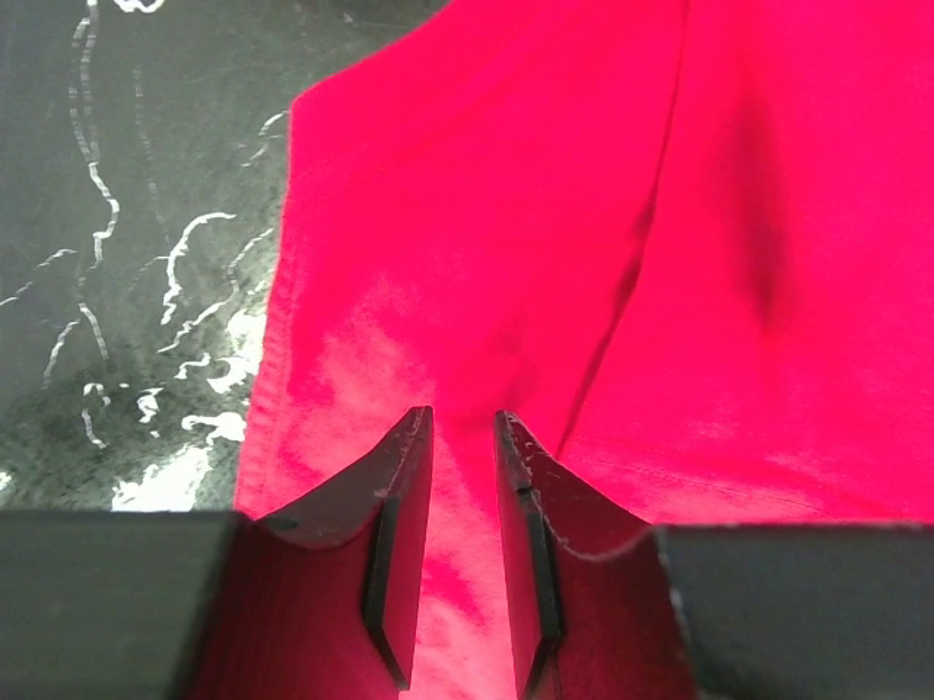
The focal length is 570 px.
Please report the distance between the lens and the crimson fabric @ x=634, y=225. Reply in plain English.
The crimson fabric @ x=634, y=225 appears at a camera distance of 14 cm.

Sideways move to line up with the crimson fabric @ x=634, y=225, please. Reply in plain English.
Taken left-right from the claw, the crimson fabric @ x=634, y=225 is located 4 cm right.

